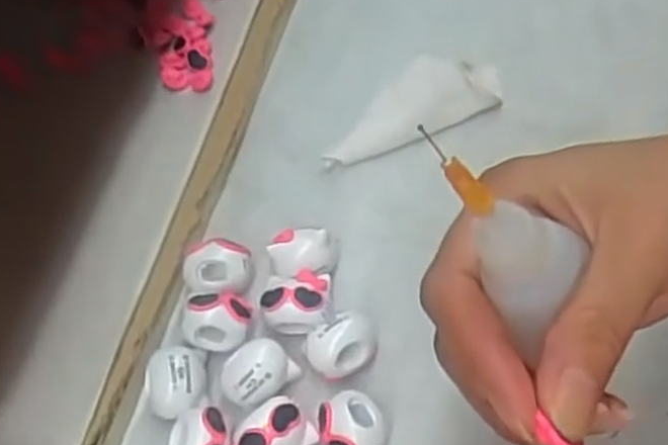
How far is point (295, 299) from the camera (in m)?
0.29
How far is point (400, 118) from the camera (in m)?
0.35
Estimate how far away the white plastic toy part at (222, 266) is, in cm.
31.3
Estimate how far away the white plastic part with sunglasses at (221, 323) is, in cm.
29.9
